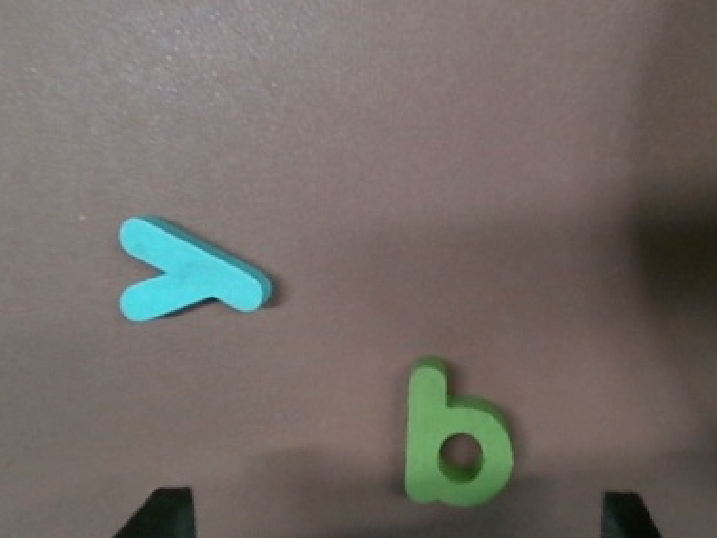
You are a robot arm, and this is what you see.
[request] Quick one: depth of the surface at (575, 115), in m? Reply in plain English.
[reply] In camera coordinates, the surface at (575, 115) has a depth of 0.156 meters.
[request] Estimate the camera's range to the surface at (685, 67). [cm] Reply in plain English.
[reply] Seen from the camera, the surface at (685, 67) lies at a depth of 15.0 centimeters.
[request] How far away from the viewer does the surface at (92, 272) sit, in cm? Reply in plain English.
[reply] From where the picture was taken, the surface at (92, 272) is about 18.2 centimeters away.
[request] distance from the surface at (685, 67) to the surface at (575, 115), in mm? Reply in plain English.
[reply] The straight-line distance between the surface at (685, 67) and the surface at (575, 115) is 26 millimeters.
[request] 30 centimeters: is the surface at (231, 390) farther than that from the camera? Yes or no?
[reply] No
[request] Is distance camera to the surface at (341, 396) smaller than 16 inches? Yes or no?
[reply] Yes
